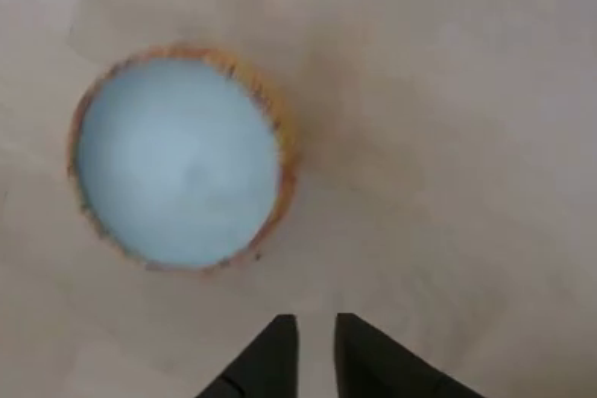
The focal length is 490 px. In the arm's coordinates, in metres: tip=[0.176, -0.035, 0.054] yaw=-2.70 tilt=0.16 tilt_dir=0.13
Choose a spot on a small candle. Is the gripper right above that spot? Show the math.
Small candle: at (183, 161)
Where the gripper would land: (326, 245)
Offset right in the picture ≈ -0.039 m
Offset up in the picture ≈ 0.033 m
Picture right, in the arm's axes = (cos(yaw), sin(yaw)) = (cos(-2.70), sin(-2.70)) = (-0.904, -0.427)
Picture up, in the arm's axes = (-sin(yaw), cos(yaw)) = (0.427, -0.904)
Move = offset right · picture right + offset up · picture up = -0.039 · (-0.904, -0.427) + 0.033 · (0.427, -0.904) = (0.049, -0.013) m
New position = tip + move = (0.176, -0.035) + (0.049, -0.013) = (0.225, -0.048) m
Length of the move = √(0.049² + (-0.013)²) = 0.051 m
Lined up (within 0.02 m)? 0.051 ≥ 0.02, so no
